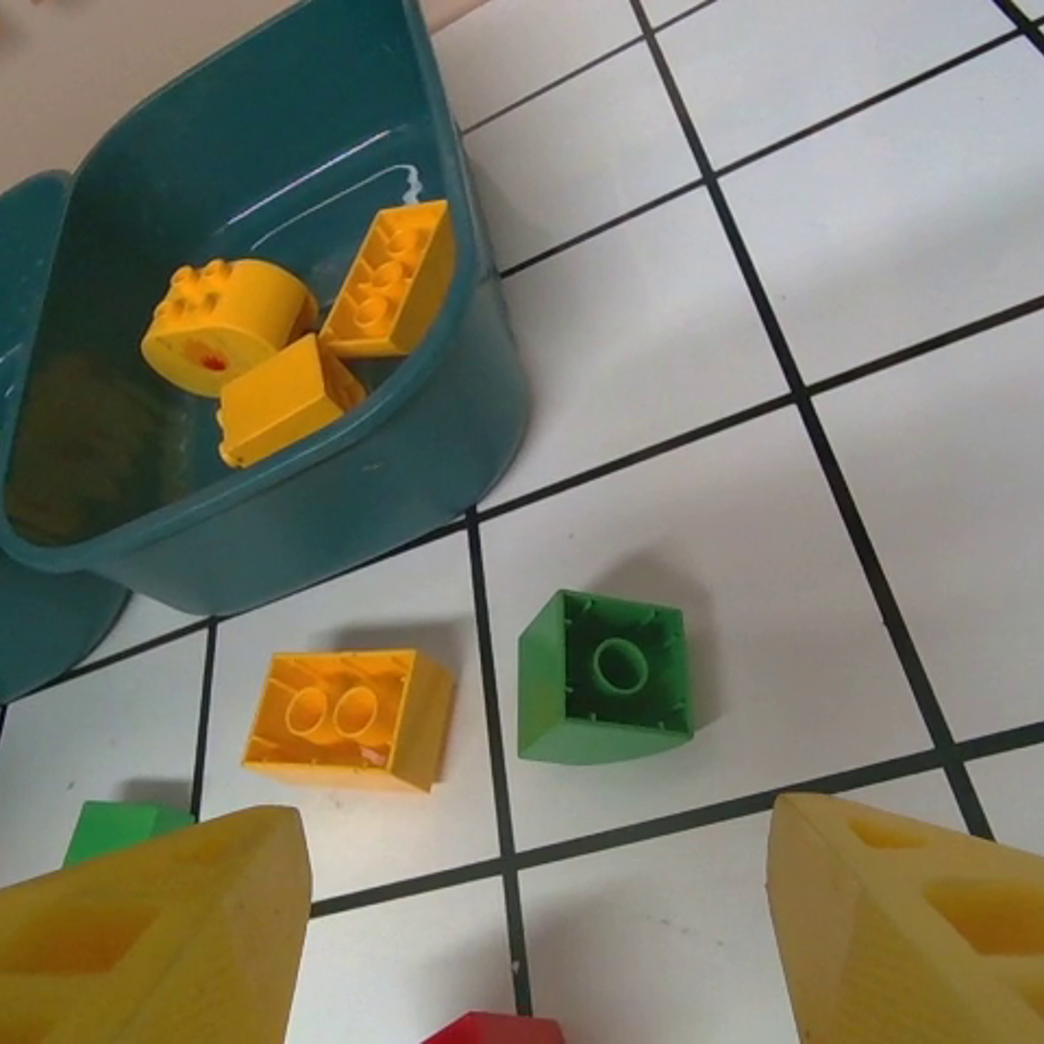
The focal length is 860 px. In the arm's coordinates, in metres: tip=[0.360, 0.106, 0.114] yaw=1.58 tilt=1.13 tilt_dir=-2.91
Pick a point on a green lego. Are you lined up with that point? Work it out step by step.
Green lego: at (607, 677)
Spot straight below the gripper: (761, 973)
Offset right in the picture: about -0.021 m
Offset up in the picture: about 0.061 m
Picture right, in the arm's axes = (cos(yaw), sin(yaw)) = (cos(1.58), sin(1.58)) = (-0.009, 1.000)
Picture up, in the arm's axes = (-sin(yaw), cos(yaw)) = (-1.000, -0.009)
Move = offset right * picture right + offset up * picture up = -0.021 * (-0.009, 1.000) + 0.061 * (-1.000, -0.009) = (-0.061, -0.022) m
Target = tip + move = (0.360, 0.106) + (-0.061, -0.022) = (0.299, 0.084) m
Distance to move = sqrt((-0.061)^2 + (-0.022)^2) = 0.065 m
Lined up (within 0.02 m)? 0.065 >= 0.02, so no
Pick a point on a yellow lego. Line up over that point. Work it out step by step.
Yellow lego: at (349, 716)
Spot straight below the gripper: (761, 973)
Offset right in the picture: about -0.090 m
Offset up in the picture: about 0.064 m
Picture right, in the arm's axes = (cos(yaw), sin(yaw)) = (cos(1.58), sin(1.58)) = (-0.009, 1.000)
Picture up, in the arm's axes = (-sin(yaw), cos(yaw)) = (-1.000, -0.009)
Move = offset right * picture right + offset up * picture up = -0.090 * (-0.009, 1.000) + 0.064 * (-1.000, -0.009) = (-0.063, -0.091) m
Target = tip + move = (0.360, 0.106) + (-0.063, -0.091) = (0.297, 0.015) m
Distance to move = sqrt((-0.063)^2 + (-0.091)^2) = 0.111 m
Lined up before moving (within 0.02 m)? 0.111 >= 0.02, so no
